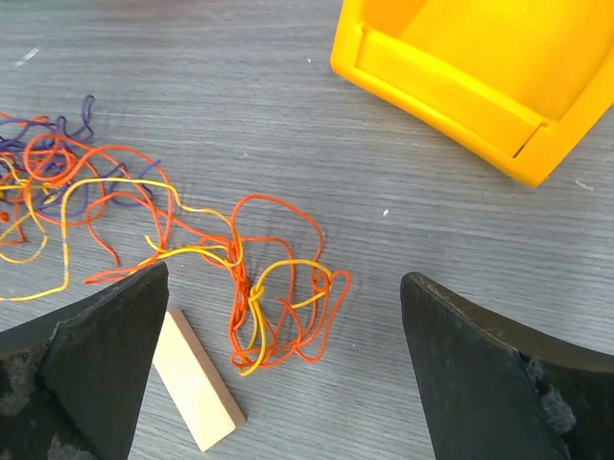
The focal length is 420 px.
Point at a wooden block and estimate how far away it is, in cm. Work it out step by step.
Pixel: (212, 416)
Endpoints: (168, 391), (212, 364)
Span in pixels = sqrt((212 - 168)^2 + (391 - 364)^2) = 52 px
Physical span ≈ 2.8 cm
Distance from the camera = focal length * physical span / span in pixels = 420 * 2.8 / 52 = 22.6 cm
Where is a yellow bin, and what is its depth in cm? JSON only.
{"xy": [509, 71], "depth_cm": 21.9}
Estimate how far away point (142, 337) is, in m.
0.13
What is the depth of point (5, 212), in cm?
30.5
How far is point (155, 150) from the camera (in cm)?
27.7
